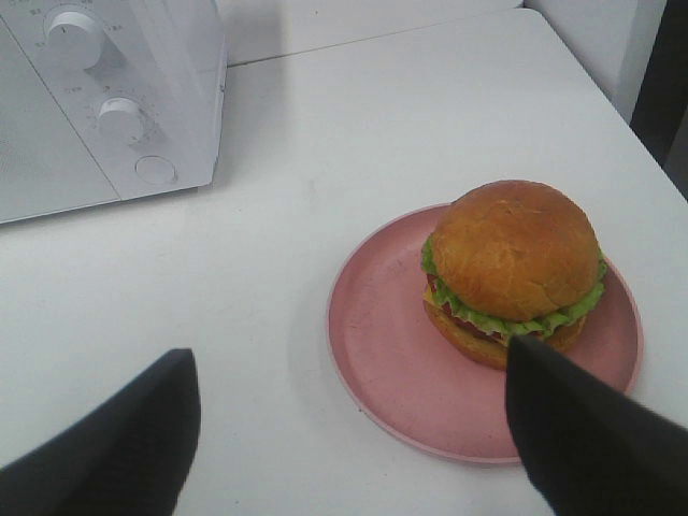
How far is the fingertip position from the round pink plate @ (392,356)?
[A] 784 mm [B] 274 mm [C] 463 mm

[B] 274 mm

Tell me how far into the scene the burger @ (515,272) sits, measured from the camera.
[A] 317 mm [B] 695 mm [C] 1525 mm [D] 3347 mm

[A] 317 mm

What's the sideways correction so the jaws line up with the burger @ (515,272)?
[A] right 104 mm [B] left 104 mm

[A] right 104 mm

